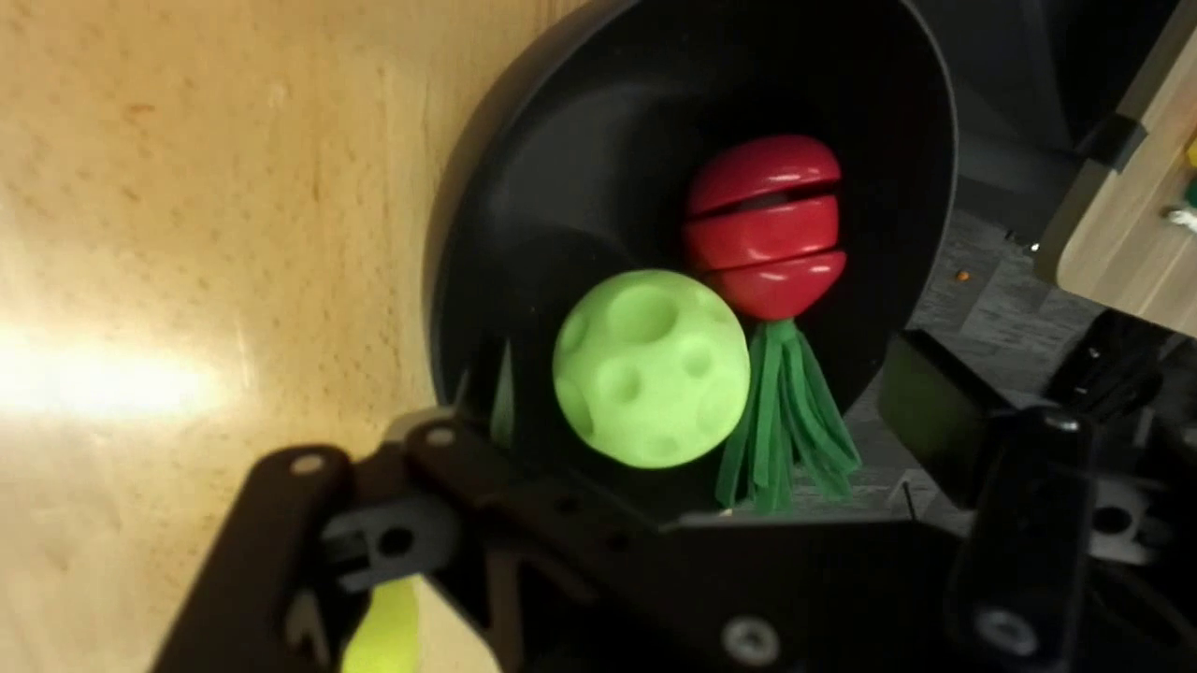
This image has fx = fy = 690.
> Grasp planning: width of the ball?
Close to 6.3 centimeters.
> distance camera the ball
That's 20.4 centimeters.
> What distance separates the bowl at column 580, row 160 from the ball at column 653, row 369?
Somewhere around 7.4 centimeters.
